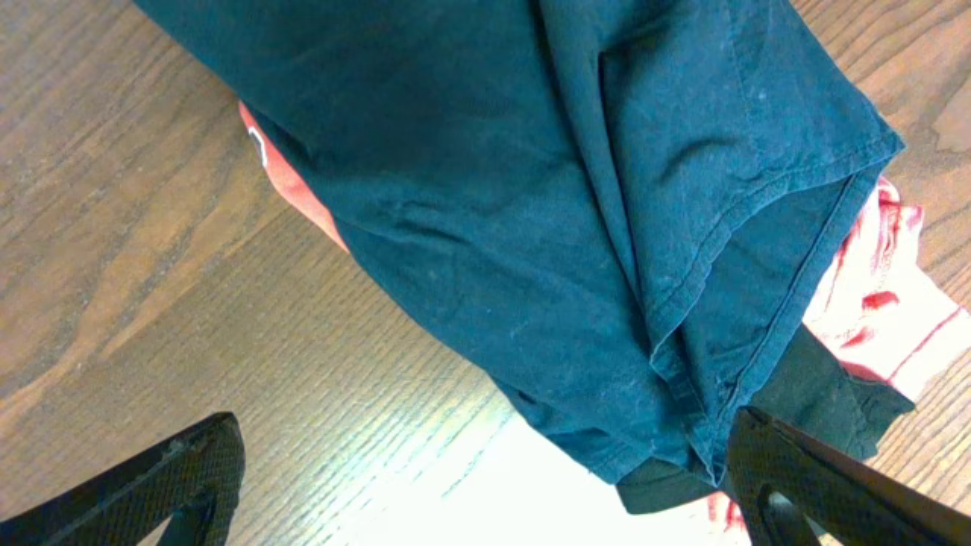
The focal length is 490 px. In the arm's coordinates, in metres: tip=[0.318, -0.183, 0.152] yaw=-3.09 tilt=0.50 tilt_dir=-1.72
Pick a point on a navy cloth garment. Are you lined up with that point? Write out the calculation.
Navy cloth garment: pixel (592, 164)
Spot straight below the gripper: (447, 357)
Gap right in the picture ≈ 0.060 m
Gap up in the picture ≈ 0.089 m
Picture right, in the arm's axes = (cos(yaw), sin(yaw)) = (cos(-3.09), sin(-3.09)) = (-0.999, -0.052)
Picture up, in the arm's axes = (-sin(yaw), cos(yaw)) = (0.052, -0.999)
Move = gap right × picture right + gap up × picture up = 0.060 × (-0.999, -0.052) + 0.089 × (0.052, -0.999) = (-0.055, -0.092) m
Target = tip + move = (0.318, -0.183) + (-0.055, -0.092) = (0.263, -0.275) m
Distance to move = √((-0.055)² + (-0.092)²) = 0.107 m
Lined up (within 0.02 m)? 0.107 ≥ 0.02, so no
